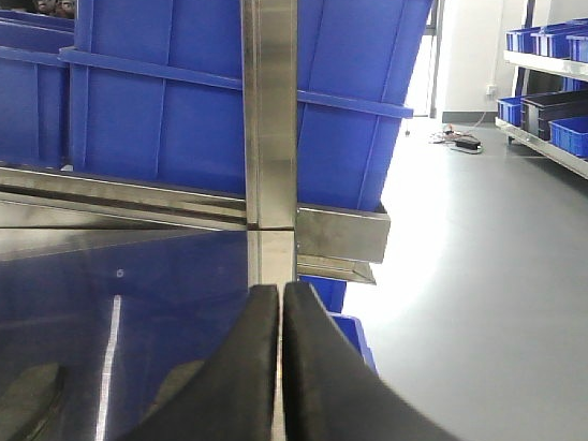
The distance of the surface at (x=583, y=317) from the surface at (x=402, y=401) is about 2450 mm.
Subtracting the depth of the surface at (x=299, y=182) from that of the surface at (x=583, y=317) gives 1462 mm.
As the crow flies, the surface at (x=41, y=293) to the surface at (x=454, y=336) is 1835 mm.
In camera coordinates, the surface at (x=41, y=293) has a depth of 504 mm.
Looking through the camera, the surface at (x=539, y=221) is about 3078 mm away.
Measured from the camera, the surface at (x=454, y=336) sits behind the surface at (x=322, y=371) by 2004 mm.
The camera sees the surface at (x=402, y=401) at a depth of 77 mm.
